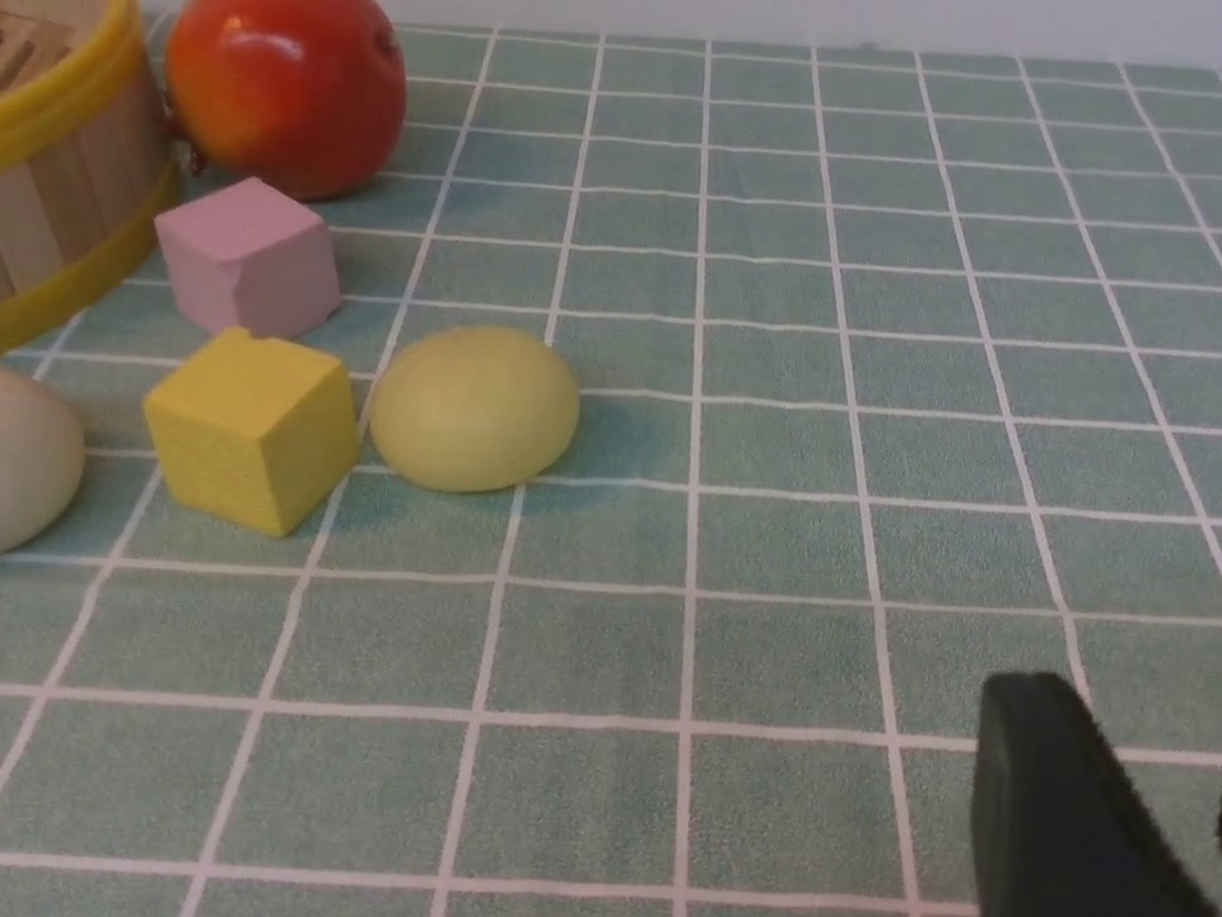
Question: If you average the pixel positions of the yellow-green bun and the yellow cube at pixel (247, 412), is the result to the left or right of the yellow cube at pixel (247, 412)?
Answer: right

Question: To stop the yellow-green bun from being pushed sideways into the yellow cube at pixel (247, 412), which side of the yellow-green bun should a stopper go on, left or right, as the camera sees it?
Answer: left

